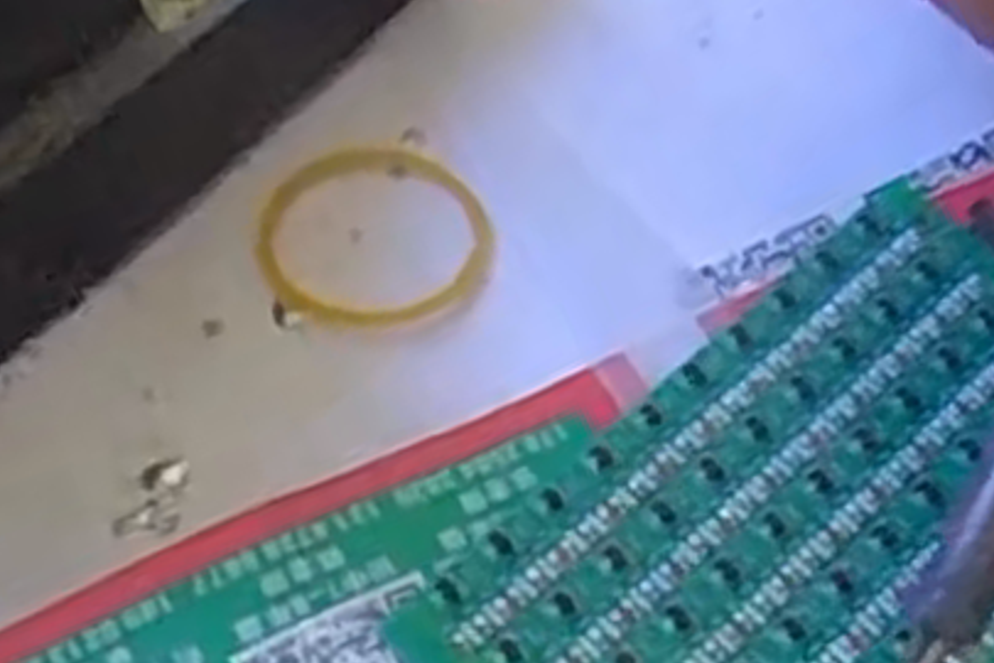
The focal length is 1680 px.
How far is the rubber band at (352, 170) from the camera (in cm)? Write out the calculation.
Edge pixels: (254, 236), (495, 236)
Physical size ≈ 3.3 cm
Size in pixels = 495 − 254 = 241 px
Depth = focal length × physical size ÷ size in pixels = 1680 × 3.3 ÷ 241 = 23.0 cm
